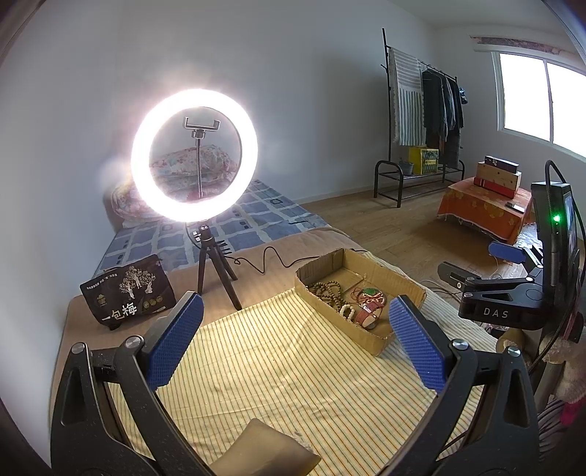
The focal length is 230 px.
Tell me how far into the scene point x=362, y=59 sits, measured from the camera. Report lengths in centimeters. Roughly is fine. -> Around 171 centimeters.
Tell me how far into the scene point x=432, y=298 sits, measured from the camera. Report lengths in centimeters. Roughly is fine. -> Around 46 centimeters.
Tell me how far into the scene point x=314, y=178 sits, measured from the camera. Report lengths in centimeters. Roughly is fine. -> Around 201 centimeters.
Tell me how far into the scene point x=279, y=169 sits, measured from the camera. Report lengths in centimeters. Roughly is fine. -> Around 184 centimeters.
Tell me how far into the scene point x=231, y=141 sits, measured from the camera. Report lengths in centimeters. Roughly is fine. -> Around 158 centimeters.
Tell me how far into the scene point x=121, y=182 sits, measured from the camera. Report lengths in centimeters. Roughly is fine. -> Around 94 centimeters.
